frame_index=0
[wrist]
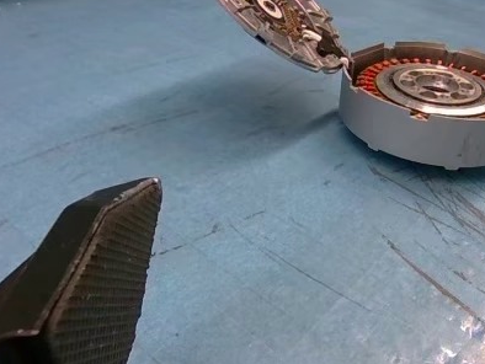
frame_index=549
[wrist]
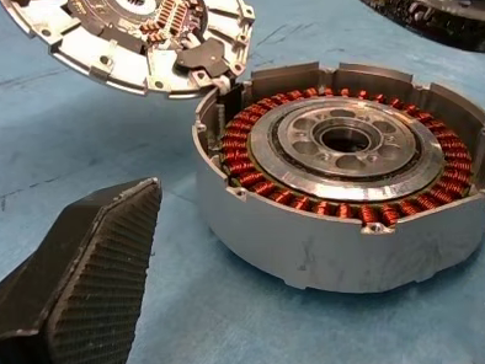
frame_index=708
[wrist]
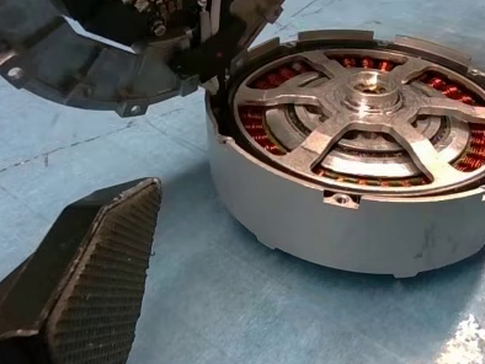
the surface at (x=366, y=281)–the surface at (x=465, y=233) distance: 1 inch
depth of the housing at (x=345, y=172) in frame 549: 5 inches
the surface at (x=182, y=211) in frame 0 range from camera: 8 inches
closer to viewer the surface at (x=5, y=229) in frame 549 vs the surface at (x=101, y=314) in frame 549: the surface at (x=101, y=314) in frame 549
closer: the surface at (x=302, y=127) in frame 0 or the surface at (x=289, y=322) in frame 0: the surface at (x=289, y=322) in frame 0
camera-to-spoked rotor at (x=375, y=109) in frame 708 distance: 5 inches
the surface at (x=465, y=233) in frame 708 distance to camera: 5 inches
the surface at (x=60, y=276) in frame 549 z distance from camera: 3 inches
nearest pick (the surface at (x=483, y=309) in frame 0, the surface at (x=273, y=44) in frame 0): the surface at (x=483, y=309) in frame 0
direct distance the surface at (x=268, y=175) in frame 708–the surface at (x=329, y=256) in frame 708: 1 inch
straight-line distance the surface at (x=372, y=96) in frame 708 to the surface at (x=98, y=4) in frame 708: 3 inches
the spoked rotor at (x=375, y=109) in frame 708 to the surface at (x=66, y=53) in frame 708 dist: 3 inches
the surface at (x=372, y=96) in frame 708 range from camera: 5 inches
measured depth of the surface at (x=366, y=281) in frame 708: 5 inches
